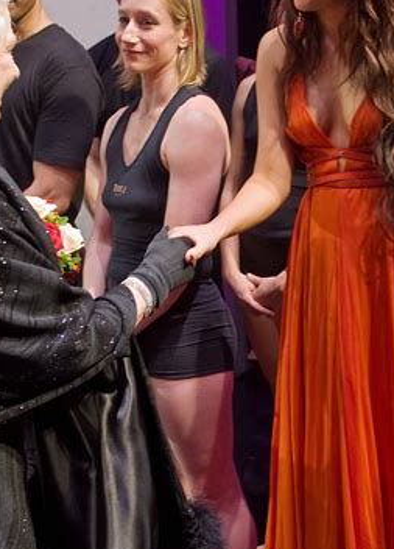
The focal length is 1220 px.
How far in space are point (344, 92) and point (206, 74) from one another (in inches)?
26.2

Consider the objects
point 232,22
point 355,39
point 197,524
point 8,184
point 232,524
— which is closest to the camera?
point 8,184

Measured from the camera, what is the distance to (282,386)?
293 cm

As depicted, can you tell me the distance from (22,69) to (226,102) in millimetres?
634

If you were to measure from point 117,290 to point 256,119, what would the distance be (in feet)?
5.19

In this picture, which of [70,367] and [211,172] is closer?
[70,367]

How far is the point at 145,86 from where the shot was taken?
3.18m

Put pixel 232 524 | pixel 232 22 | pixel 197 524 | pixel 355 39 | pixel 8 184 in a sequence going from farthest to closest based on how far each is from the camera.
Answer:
pixel 232 22
pixel 232 524
pixel 355 39
pixel 197 524
pixel 8 184

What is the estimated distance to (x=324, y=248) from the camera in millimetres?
2840

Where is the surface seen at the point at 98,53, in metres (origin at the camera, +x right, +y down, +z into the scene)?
(-0.33, -0.73, 4.12)

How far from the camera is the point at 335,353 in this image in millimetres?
2838

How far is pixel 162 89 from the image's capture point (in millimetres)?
3131

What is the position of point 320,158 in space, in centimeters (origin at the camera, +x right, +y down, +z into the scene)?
(28, -27, 284)

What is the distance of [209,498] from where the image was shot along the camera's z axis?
3.19 metres

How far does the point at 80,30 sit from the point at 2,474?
3.35m

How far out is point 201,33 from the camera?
319 centimetres

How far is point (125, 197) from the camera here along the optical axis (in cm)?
308

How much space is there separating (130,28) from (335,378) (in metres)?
1.01

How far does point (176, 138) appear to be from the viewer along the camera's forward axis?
9.80 feet

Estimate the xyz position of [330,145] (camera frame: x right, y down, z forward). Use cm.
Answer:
(30, -29, 281)

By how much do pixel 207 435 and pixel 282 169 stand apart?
711 mm

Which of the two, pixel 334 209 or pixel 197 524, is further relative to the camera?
pixel 334 209

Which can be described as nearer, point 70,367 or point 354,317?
point 70,367
